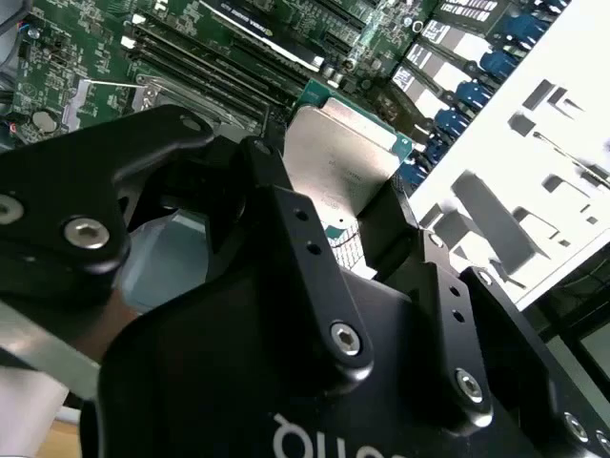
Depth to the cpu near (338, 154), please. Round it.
6 inches
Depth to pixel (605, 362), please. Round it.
51 inches
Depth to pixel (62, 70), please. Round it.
13 inches
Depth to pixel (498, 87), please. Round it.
8 inches
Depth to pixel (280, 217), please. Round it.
3 inches
